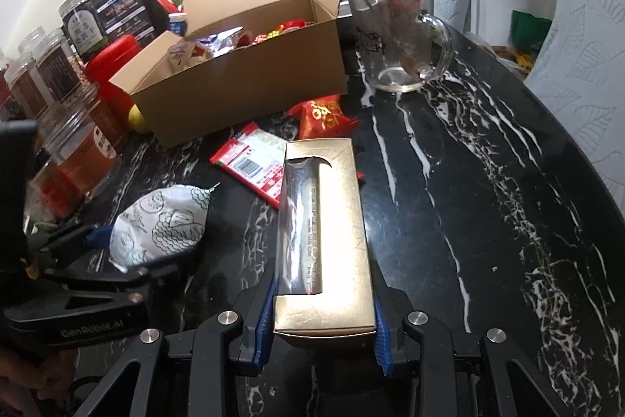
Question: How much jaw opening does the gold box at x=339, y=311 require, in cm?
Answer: 3.6 centimetres

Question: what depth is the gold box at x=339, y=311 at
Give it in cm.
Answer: 8.4 centimetres

